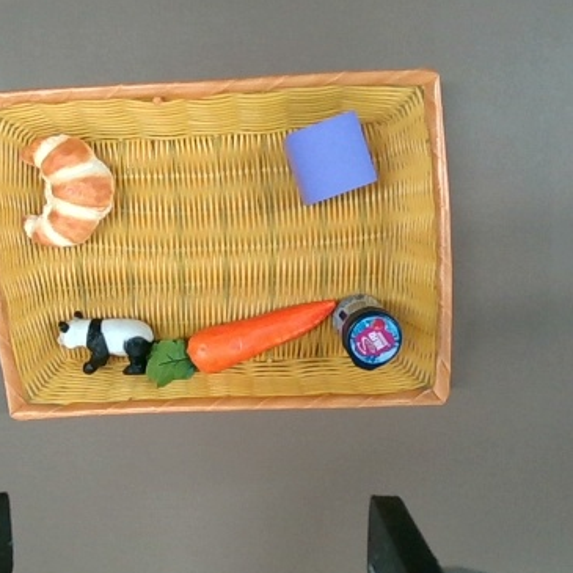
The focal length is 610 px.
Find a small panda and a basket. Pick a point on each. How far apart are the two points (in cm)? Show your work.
Small panda: at (109, 338), depth ≈ 56.4 cm
Basket: at (208, 240), depth ≈ 57.6 cm
Offset in the image plane ≈ 12.9 cm
Depth offset = 57.6 - 56.4 = 1.2 cm
Straight-line distance = sqrt(offset in the image plane^2 + depth offset^2) = sqrt(12.9^2 + 1.2^2) = 13.0 cm
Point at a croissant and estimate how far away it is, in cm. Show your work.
Location: (77, 178)
Edge pixels: (67, 137), (69, 245)
Apparent span = sqrt((69 - 67)^2 + (245 - 137)^2) = 108 px
Real span ≈ 9.4 cm
Depth = focal length * real span / apparent span = 610 * 9.4 / 108 = 53.1 cm
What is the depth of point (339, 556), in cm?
62.9
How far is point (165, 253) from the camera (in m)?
0.579
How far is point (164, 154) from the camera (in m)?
0.566
